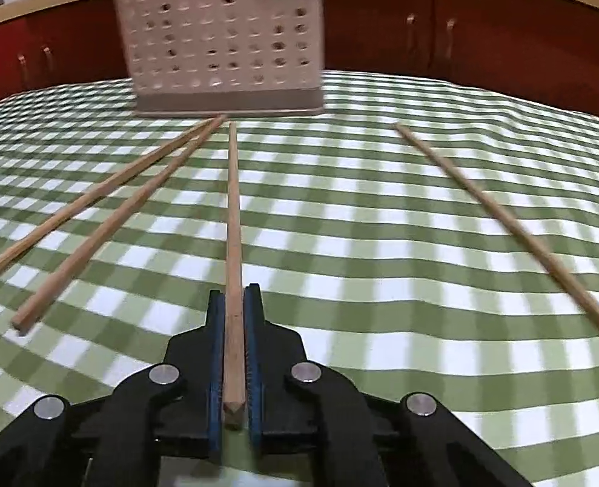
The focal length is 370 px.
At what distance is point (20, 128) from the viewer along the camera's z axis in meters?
0.326

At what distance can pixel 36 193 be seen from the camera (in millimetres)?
213

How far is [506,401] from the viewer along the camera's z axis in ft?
0.357

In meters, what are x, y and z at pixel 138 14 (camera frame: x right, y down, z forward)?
(-0.132, -0.198, 0.255)

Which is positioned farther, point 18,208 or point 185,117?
point 185,117

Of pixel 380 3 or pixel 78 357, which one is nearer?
pixel 78 357

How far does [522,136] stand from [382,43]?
1.348ft

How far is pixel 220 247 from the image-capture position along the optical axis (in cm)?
17.2

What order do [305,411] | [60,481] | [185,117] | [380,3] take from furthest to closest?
[380,3] → [185,117] → [305,411] → [60,481]

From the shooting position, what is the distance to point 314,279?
15.7 centimetres

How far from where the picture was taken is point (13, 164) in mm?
255

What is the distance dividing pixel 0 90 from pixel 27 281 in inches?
27.98

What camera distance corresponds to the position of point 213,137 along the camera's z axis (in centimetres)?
27.6

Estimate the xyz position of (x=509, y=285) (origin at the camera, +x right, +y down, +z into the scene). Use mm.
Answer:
(98, 21, 152)

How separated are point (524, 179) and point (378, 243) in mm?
139

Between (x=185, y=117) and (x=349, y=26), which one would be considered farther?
(x=349, y=26)

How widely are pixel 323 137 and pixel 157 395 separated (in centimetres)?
23.4

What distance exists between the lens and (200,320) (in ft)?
0.455

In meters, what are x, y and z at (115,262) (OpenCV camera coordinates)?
(-0.086, 0.010, 0.160)

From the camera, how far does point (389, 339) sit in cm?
13.1

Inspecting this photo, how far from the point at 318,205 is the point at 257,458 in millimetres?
135

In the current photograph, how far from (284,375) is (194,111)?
288mm

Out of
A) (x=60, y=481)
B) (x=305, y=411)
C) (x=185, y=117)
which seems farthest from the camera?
(x=185, y=117)
